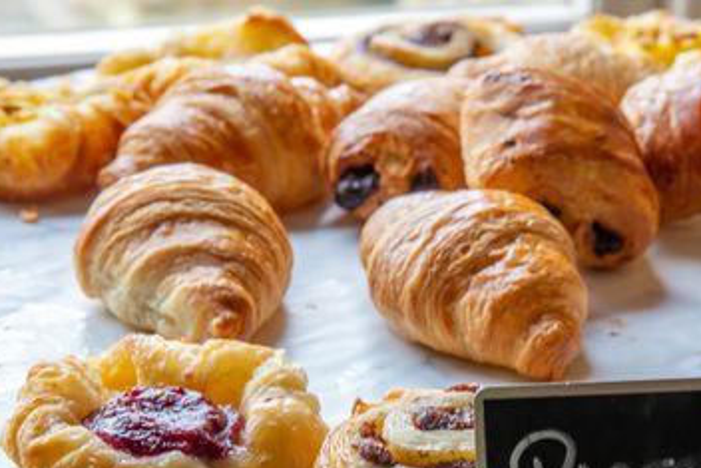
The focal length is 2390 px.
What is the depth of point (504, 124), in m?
0.834
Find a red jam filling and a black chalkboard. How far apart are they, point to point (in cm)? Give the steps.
Red jam filling: pixel (166, 423), depth ≈ 67.3 cm
Black chalkboard: pixel (652, 459), depth ≈ 59.1 cm
Gap across the image ≈ 12.9 cm
Depth gap = 67.3 − 59.1 = 8.2 cm
Distance = √(gap across the image² + depth gap²) = √(12.9² + 8.2²) = 15.3 cm
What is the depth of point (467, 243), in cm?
76.1
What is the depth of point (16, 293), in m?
0.809
